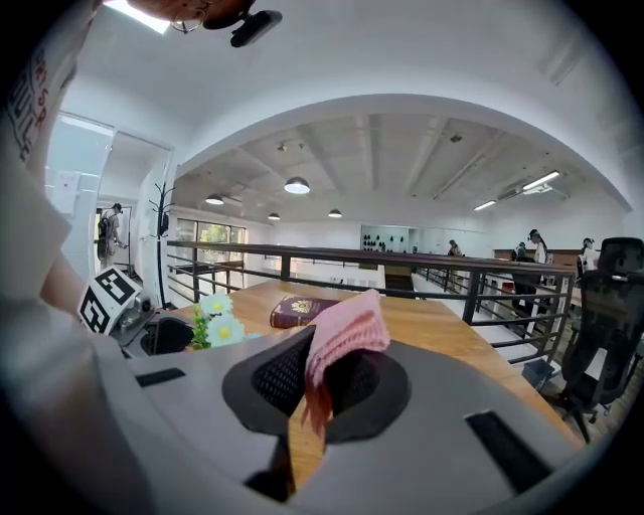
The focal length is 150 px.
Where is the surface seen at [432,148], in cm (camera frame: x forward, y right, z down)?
(251.4, 237.9, -231.4)

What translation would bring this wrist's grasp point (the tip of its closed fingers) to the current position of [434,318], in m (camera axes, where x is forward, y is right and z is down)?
(0.394, 0.446, 0.201)

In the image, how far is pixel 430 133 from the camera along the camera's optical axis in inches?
85.35

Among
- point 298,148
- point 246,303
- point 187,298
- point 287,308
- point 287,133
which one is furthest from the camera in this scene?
point 298,148

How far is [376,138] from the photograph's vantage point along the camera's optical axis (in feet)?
9.177

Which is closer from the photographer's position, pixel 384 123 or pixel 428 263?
pixel 428 263

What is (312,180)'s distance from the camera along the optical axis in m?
4.771

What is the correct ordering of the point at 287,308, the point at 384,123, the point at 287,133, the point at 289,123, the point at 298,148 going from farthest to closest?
the point at 298,148 → the point at 287,133 → the point at 384,123 → the point at 289,123 → the point at 287,308

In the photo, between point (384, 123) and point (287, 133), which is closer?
point (384, 123)

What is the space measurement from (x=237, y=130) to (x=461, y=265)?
2117mm

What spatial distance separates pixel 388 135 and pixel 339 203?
3221 millimetres

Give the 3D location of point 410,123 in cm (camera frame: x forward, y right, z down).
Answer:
(213.1, 164.9, -249.1)

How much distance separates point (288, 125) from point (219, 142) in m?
0.837

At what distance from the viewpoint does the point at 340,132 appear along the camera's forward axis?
108.69 inches

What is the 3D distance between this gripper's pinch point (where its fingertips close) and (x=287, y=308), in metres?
0.384

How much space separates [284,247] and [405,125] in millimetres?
3293

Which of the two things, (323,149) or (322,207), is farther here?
(322,207)

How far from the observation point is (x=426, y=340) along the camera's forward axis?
366mm

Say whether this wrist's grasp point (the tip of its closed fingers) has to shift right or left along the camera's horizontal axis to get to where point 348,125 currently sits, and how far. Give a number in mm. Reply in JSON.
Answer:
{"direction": "right", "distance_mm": 528}

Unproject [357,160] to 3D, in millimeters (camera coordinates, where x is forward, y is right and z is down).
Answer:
(3709, 936, -2543)

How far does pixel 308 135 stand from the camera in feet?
9.461

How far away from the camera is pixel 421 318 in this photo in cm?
50.8

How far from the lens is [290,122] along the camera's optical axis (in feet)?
3.512

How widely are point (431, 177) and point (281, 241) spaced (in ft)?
19.494

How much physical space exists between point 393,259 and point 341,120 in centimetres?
311.9

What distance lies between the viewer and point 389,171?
395.6cm

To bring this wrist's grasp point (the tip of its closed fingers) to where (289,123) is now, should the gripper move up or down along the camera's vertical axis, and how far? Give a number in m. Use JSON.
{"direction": "up", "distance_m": 1.206}
